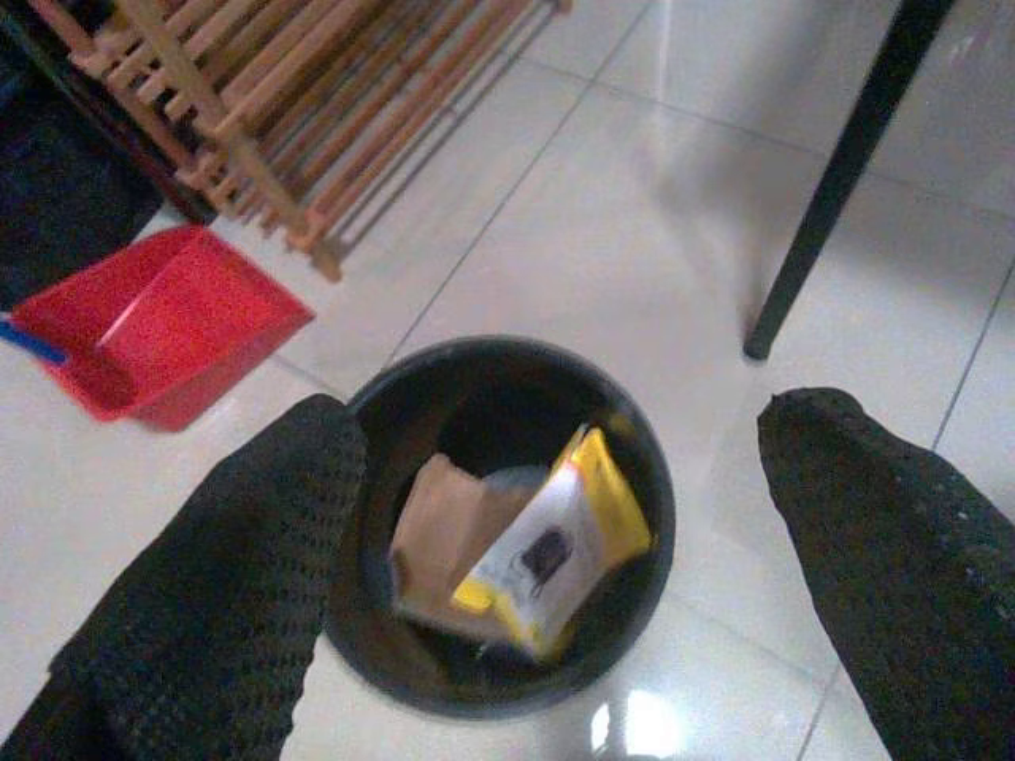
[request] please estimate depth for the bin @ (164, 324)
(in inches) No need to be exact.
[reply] 32in, roughly.
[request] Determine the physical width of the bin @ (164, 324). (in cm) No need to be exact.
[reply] I'd estimate 26cm.
